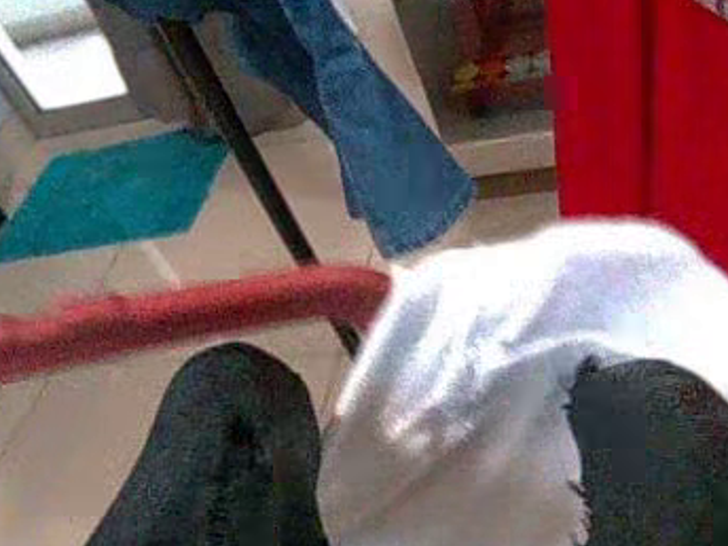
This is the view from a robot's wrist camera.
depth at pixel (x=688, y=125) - 59.3 centimetres.
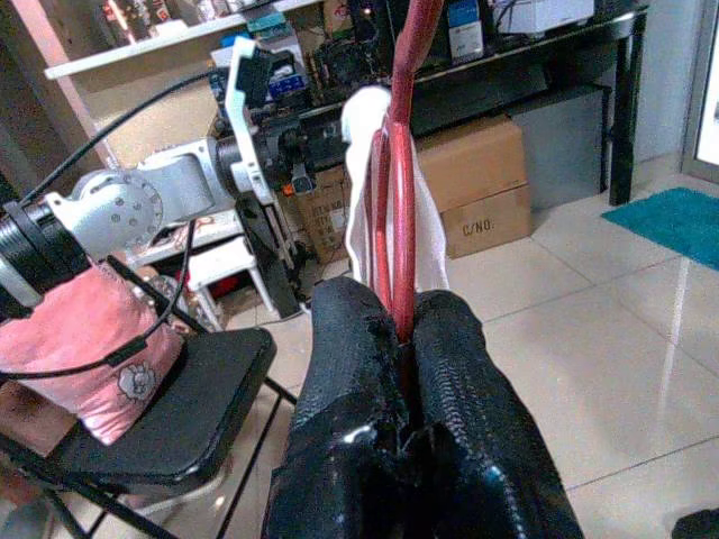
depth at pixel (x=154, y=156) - 36.6 centimetres.
